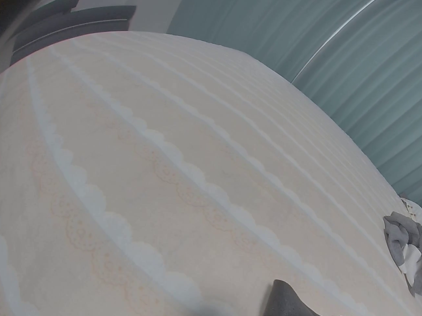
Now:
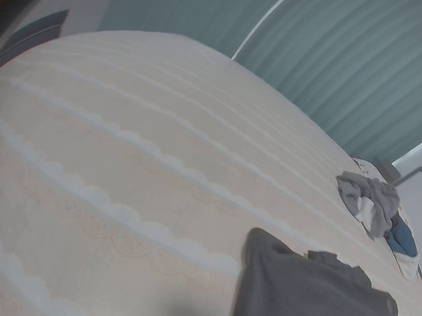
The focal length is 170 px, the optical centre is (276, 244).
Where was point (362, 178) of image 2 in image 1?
[412, 223]
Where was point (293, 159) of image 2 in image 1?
[339, 192]
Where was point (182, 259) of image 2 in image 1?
[167, 300]
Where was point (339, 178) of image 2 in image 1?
[386, 219]
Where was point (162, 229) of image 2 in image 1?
[153, 255]
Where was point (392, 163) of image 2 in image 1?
out of view
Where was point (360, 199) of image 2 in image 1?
[407, 246]
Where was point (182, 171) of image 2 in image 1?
[202, 186]
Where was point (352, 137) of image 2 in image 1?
[402, 176]
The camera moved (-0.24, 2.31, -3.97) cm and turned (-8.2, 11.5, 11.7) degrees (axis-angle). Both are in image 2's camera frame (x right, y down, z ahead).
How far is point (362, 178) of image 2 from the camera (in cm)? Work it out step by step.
In image 1: (412, 223)
Lens distortion: too large to triangulate
Estimated depth ≈ 47.7 cm
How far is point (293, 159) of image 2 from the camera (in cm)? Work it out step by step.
In image 1: (339, 192)
Lens distortion: too large to triangulate
Estimated depth ≈ 33.0 cm
